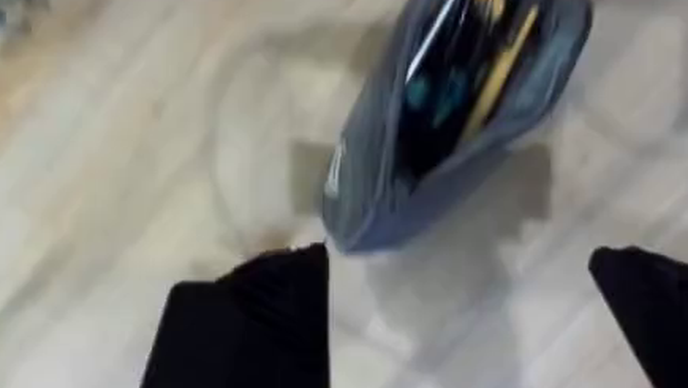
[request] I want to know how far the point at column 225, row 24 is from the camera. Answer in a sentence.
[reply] Seen from the camera, the point at column 225, row 24 lies at a depth of 44cm.
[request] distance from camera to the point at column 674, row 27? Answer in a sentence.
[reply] From the viewpoint of this photo, the point at column 674, row 27 is 43cm away.
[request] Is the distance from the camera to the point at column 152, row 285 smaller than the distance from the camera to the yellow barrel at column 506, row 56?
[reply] no
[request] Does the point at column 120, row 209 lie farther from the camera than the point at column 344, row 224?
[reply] yes
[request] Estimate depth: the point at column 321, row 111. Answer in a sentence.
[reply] Measured from the camera, the point at column 321, row 111 is 44cm away.
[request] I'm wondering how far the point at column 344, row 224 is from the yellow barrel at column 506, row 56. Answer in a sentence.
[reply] Taking depth into account, the yellow barrel at column 506, row 56 and the point at column 344, row 224 are 15cm apart.
